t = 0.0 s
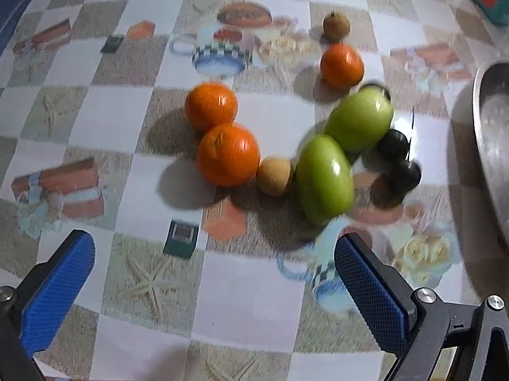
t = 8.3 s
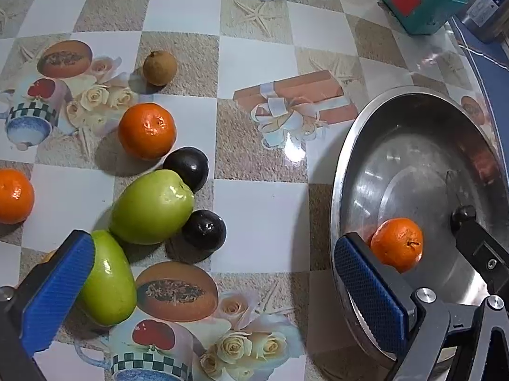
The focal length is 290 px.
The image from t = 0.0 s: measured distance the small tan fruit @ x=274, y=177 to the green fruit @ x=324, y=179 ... 31 millimetres
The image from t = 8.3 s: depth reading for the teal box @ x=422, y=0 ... 228 millimetres
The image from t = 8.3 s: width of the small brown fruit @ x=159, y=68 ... 26 millimetres
